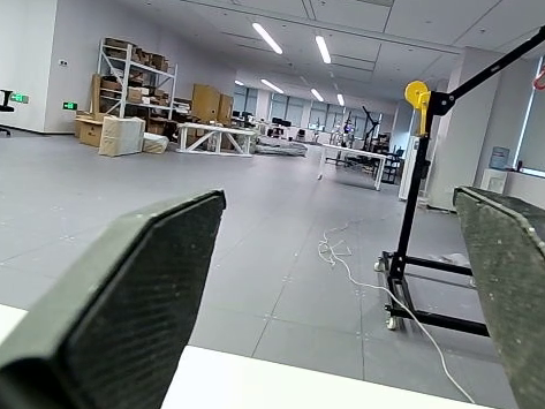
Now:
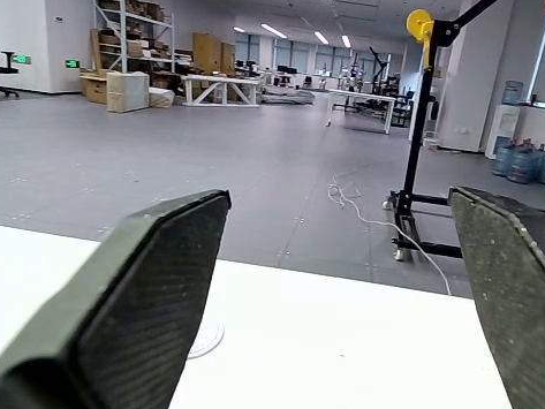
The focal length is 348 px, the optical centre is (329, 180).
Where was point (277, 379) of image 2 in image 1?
out of view
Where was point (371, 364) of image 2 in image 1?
out of view
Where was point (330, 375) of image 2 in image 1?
out of view
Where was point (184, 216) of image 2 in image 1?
on the gripper
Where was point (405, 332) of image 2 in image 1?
out of view
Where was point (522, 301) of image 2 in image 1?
on the gripper
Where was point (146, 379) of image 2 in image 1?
on the gripper
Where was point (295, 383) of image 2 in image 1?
out of view
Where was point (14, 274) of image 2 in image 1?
hidden
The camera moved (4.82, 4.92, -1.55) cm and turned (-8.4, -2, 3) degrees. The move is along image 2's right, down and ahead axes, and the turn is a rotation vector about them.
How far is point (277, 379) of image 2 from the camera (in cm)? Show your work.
In image 1: out of view, so can't triangulate
Estimated depth ≈ 30.9 cm
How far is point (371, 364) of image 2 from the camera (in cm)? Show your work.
In image 1: out of view, so can't triangulate
Estimated depth ≈ 33.9 cm
